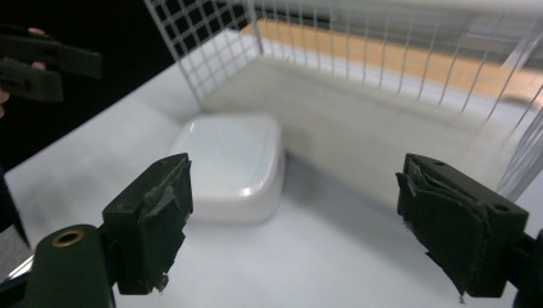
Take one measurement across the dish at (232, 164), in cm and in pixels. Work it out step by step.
Actual size ≈ 12.2 cm
Edges: (227, 114), (227, 221)
Size in pixels = 221 − 114 = 107 px
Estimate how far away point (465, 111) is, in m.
0.322
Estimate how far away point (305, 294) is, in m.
0.246
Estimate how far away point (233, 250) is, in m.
0.287
